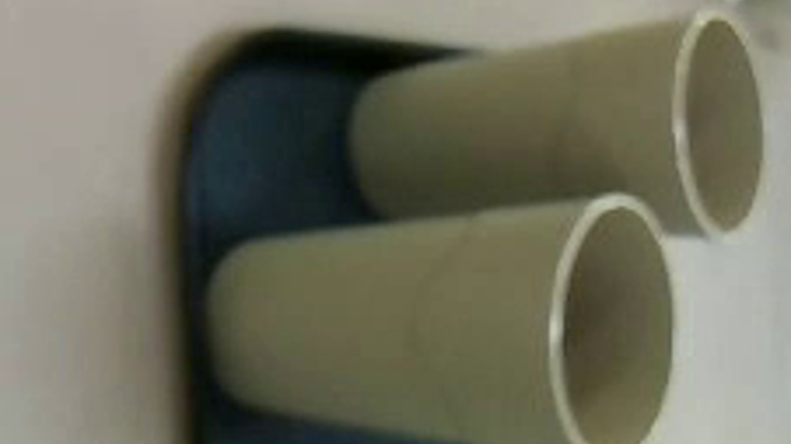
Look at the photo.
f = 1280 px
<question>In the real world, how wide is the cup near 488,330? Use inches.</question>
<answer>About 2.9 inches.</answer>
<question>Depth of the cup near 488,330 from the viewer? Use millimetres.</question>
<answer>About 379 millimetres.</answer>
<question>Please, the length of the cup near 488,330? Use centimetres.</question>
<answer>About 16.5 centimetres.</answer>
